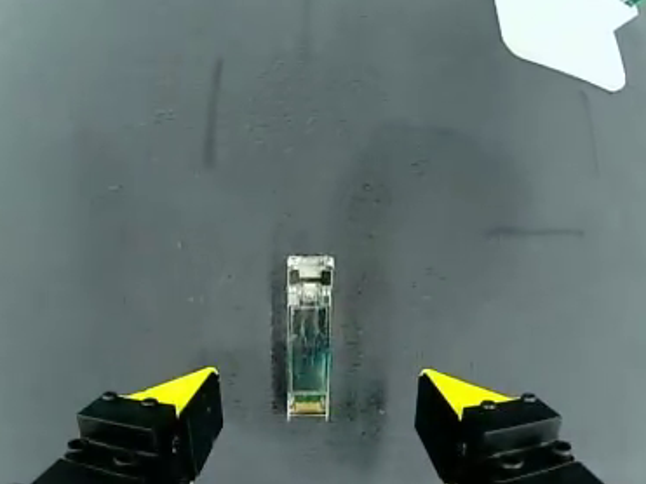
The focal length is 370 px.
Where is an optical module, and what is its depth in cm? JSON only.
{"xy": [310, 363], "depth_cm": 11.7}
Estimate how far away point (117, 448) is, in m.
0.061
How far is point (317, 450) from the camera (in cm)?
11.9
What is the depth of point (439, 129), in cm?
12.8
